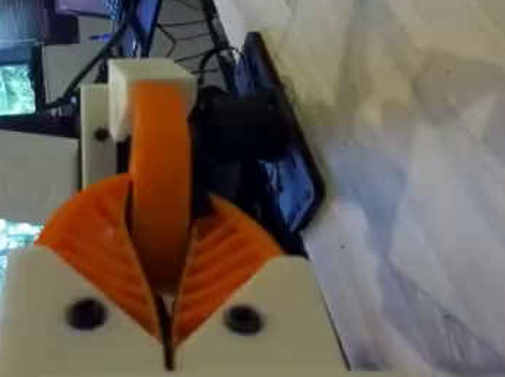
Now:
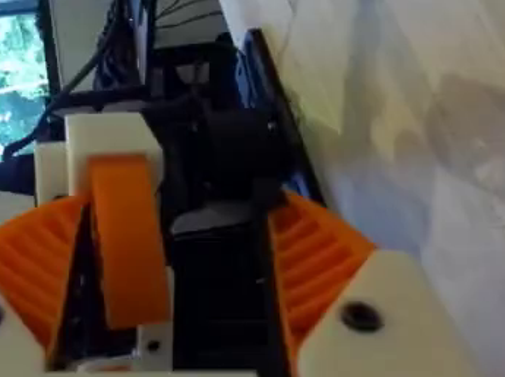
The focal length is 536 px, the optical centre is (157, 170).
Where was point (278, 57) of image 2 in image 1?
[276, 52]
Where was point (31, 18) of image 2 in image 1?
[23, 70]
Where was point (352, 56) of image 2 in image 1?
[342, 32]
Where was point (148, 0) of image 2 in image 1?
[147, 37]
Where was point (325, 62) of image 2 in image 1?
[319, 44]
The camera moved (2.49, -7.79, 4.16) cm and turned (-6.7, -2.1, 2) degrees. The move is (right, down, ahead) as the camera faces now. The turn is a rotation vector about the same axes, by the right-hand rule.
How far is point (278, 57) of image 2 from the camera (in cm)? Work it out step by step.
In image 1: (276, 52)
Lens distortion: small
Without the rotation = (276, 52) rotated by (6.7, 2.1, -2) degrees = (296, -22)
Parallax in y = -22 - 57 = -79 px
Pixels from centre = -22 - 170 = -192 px
Depth = (focal length * move down - pixels from centre * move ahead) / parallax = (536 * (-7.79) - (-192) * 4.16) / (-79) = (-4175.44 - (-798.72)) / (-79) = -3376.72 / (-79) = 42.7 cm
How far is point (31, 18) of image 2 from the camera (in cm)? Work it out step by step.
In image 1: (23, 70)
Lens distortion: small
Without the rotation = (23, 70) rotated by (6.7, 2.1, -2) degrees = (36, 9)
Parallax in y = 9 - 18 = -9 px, too small to triangulate
Depth ≈ 371.3 cm
